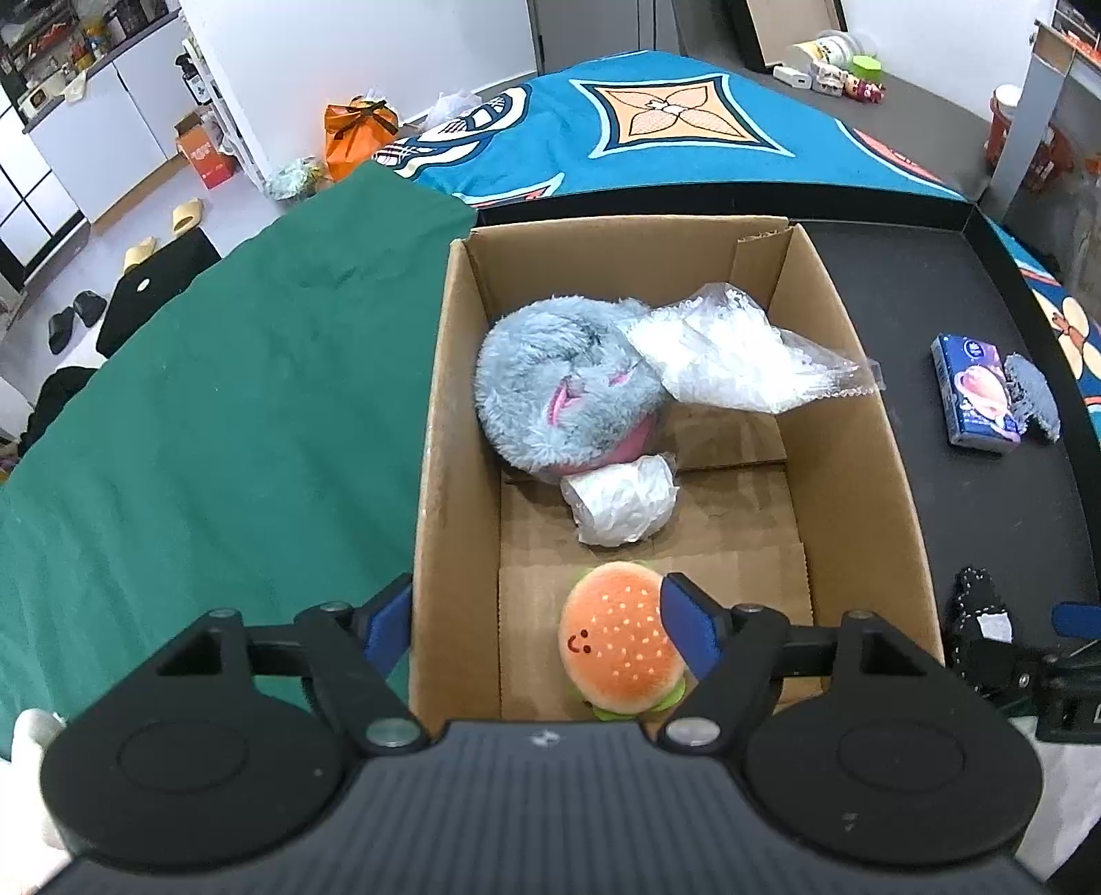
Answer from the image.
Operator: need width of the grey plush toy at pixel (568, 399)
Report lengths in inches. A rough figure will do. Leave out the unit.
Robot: 3
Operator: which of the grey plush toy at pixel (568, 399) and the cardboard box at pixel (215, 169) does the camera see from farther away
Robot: cardboard box
